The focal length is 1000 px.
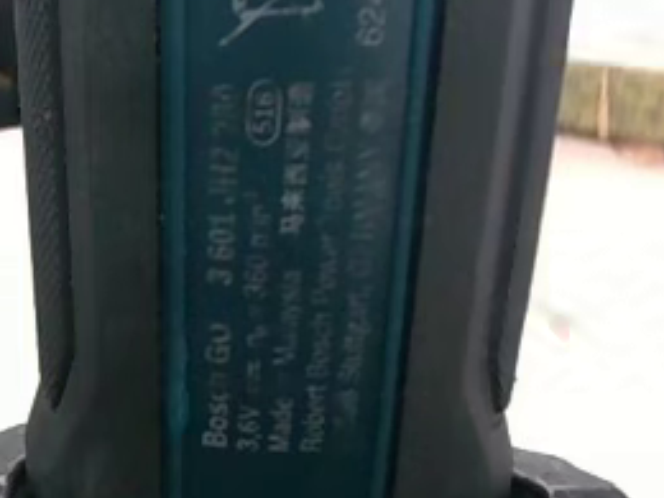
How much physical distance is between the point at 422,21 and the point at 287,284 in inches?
0.67

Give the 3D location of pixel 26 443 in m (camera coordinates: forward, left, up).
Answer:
(0.072, 0.023, -0.015)

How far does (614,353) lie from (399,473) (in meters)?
0.427

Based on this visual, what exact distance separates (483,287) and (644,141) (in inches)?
26.73

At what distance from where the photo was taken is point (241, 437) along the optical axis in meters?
0.064

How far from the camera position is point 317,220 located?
61mm

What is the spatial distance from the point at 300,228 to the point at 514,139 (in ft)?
0.047

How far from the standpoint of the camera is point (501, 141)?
0.207ft

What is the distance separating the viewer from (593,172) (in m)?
0.676

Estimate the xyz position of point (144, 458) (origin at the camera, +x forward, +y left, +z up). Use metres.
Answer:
(0.064, 0.012, -0.014)

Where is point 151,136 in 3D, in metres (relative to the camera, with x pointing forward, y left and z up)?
(0.060, 0.011, 0.007)

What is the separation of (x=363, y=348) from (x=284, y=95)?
0.016 metres

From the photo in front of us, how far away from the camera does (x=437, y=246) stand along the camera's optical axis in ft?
0.206

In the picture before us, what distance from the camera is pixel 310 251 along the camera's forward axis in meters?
0.061

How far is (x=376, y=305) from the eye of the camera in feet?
0.204

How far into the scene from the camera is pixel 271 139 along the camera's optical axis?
2.35 inches

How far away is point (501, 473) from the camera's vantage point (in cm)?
7.4
